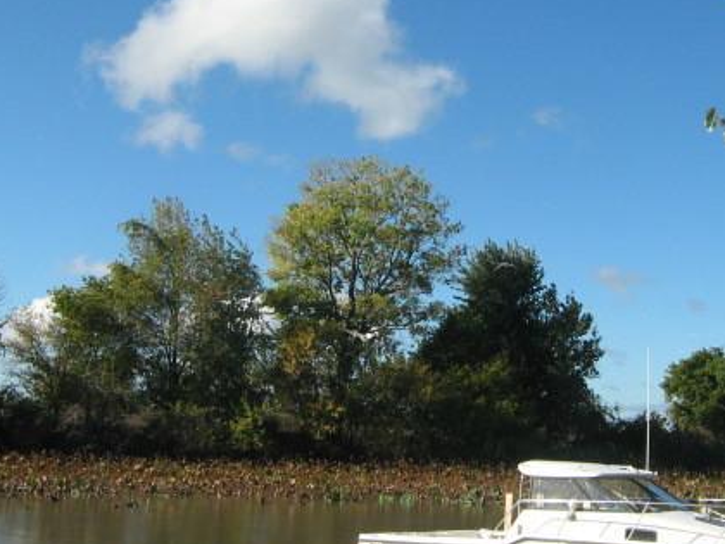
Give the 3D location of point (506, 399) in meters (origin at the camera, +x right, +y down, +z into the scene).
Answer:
(6.63, 5.88, 53.23)

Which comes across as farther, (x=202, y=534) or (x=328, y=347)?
(x=328, y=347)

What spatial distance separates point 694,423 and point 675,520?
5413 cm

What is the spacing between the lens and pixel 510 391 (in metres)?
54.5

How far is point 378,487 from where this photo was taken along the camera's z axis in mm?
39407

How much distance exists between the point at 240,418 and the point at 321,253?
9.44 m

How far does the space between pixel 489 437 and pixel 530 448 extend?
2149 millimetres

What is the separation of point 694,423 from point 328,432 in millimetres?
27925

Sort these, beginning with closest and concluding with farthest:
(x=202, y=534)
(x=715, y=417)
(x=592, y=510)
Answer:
(x=592, y=510), (x=202, y=534), (x=715, y=417)

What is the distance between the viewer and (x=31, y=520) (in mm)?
28292

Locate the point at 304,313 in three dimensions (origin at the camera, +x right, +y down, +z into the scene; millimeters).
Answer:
(-2737, 1968, 55016)

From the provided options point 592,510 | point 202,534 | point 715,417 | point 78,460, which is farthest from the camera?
point 715,417

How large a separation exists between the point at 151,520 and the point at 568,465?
47.0ft

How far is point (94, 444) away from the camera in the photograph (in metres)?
47.3

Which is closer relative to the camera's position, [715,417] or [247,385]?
[247,385]

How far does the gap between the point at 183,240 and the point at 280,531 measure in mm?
26646

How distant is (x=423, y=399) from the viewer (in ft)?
169

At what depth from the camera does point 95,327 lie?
166ft

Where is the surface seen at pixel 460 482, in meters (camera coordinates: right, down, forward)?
(3.50, 7.56, 41.49)

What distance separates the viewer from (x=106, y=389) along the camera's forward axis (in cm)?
4901

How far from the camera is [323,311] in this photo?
55224 millimetres

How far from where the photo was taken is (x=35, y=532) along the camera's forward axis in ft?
85.1

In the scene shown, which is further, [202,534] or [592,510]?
[202,534]
